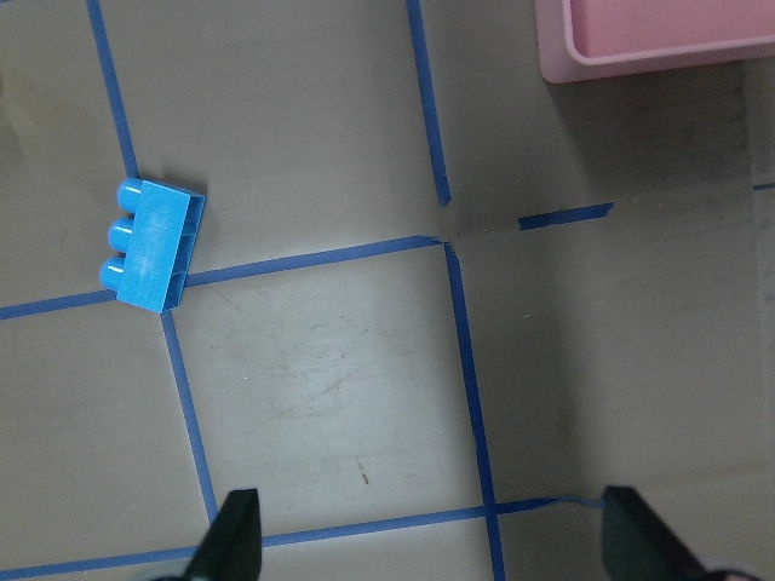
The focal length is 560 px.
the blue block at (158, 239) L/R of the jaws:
Left
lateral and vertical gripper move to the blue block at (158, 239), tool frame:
Left by 18.9 centimeters and up by 6.8 centimeters
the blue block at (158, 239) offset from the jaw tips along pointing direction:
26.8 centimeters
